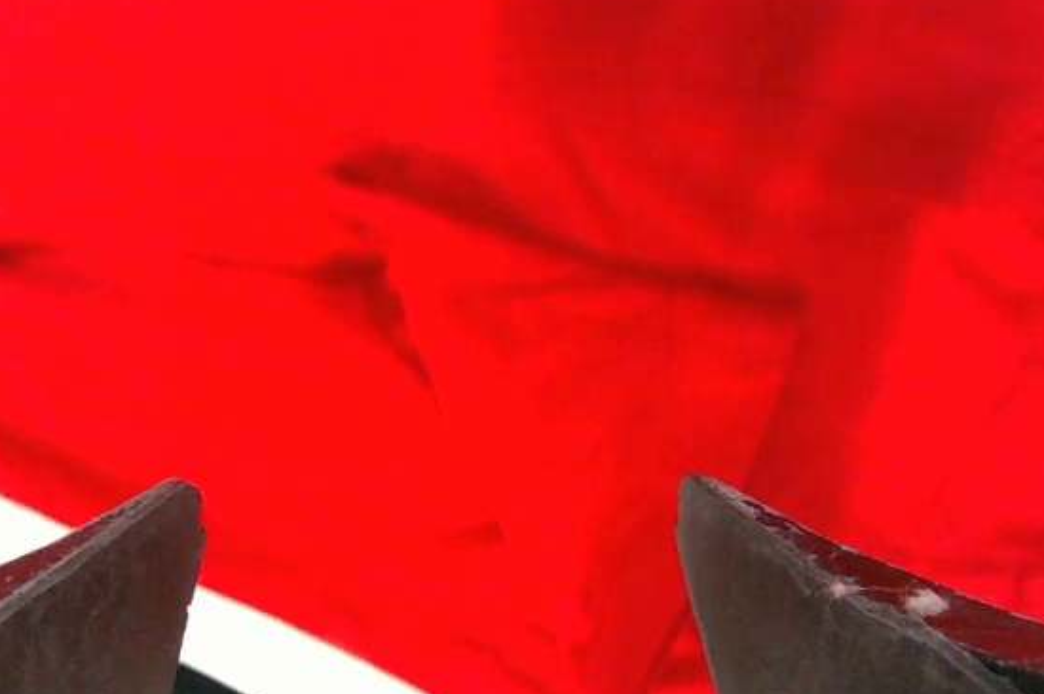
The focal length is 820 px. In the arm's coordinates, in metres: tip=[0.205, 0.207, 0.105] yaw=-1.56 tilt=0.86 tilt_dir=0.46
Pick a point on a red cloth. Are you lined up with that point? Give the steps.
Red cloth: pixel (420, 239)
Spot straight below the gripper: (582, 426)
Offset right in the picture ≈ -0.047 m
Offset up in the picture ≈ 0.053 m
Picture right, in the arm's axes = (cos(yaw), sin(yaw)) = (cos(-1.56), sin(-1.56)) = (0.011, -1.000)
Picture up, in the arm's axes = (-sin(yaw), cos(yaw)) = (1.000, 0.011)
Move = offset right * picture right + offset up * picture up = -0.047 * (0.011, -1.000) + 0.053 * (1.000, 0.011) = (0.052, 0.048) m
Goal = tip + move = (0.205, 0.207) + (0.052, 0.048) = (0.257, 0.255) m
Length of the move = sqrt(0.052^2 + 0.048^2) = 0.071 m
Lined up (within 0.02 m)? 0.071 >= 0.02, so no
